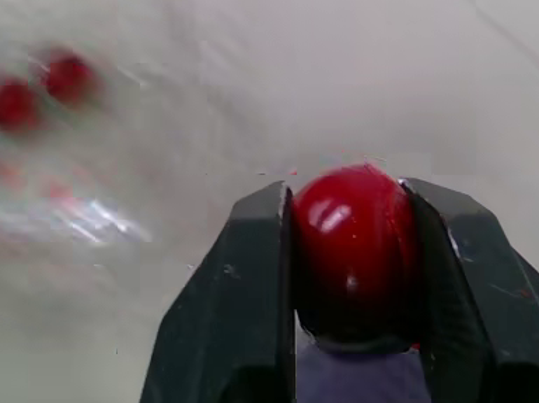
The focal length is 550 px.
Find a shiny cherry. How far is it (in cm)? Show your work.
Location: (352, 249)
Opposite edges: (352, 167), (361, 352)
Span in pixels = sqrt((361 - 352)^2 + (352 - 167)^2) = 185 px
Real span ≈ 2.9 cm
Depth = focal length * real span / span in pixels = 550 * 2.9 / 185 = 8.6 cm
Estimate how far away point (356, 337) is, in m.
0.08
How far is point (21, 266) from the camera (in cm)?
27.0
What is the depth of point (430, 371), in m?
0.08
